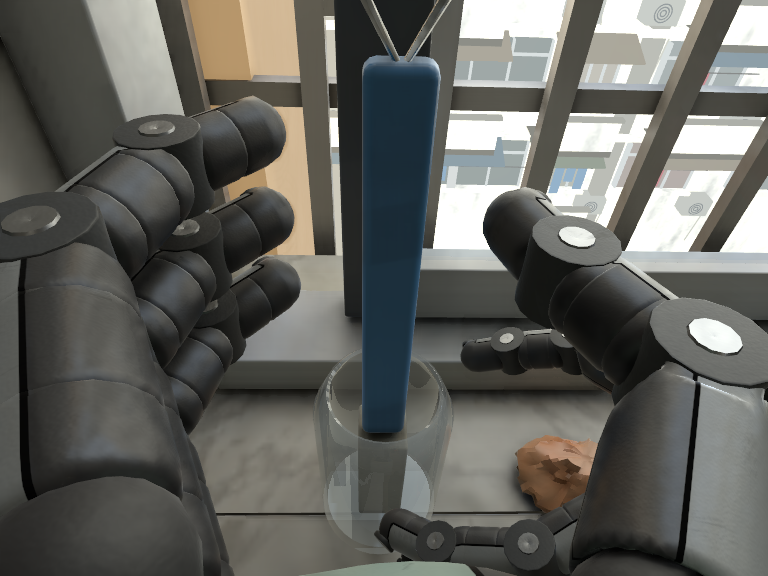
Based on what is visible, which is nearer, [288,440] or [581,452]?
[581,452]

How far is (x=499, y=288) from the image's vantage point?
36.9 cm

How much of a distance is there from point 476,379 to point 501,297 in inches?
2.53

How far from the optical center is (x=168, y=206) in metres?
0.089

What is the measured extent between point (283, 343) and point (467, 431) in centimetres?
14.8

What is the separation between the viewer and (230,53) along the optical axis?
0.423m

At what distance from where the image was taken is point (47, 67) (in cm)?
21.6

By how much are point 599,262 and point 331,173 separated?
403mm

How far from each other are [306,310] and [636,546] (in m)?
0.347

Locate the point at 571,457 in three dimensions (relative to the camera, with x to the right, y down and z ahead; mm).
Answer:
(119, 108, 320)

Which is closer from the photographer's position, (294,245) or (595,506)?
(595,506)

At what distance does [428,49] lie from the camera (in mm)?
253

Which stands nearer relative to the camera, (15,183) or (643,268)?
(15,183)

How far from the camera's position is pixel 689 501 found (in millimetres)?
64

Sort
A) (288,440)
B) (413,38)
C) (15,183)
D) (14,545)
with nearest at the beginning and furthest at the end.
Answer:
(14,545) < (15,183) < (413,38) < (288,440)

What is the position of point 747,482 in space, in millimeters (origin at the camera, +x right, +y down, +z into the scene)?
(49, 26, 68)

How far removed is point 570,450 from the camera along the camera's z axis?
1.064 ft

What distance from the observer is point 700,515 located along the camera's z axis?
6.3cm

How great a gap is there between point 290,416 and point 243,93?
28.1 centimetres

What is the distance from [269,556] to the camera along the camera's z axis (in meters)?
0.299

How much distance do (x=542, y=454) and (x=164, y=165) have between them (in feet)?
0.993

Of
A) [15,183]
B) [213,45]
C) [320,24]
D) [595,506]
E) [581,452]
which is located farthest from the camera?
[213,45]

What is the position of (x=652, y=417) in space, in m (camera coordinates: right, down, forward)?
(0.041, 0.020, 0.076)
